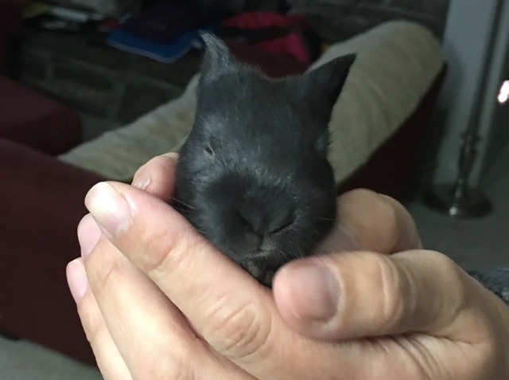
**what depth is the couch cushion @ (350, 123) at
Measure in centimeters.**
157.3cm

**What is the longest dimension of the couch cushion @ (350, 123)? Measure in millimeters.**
600mm

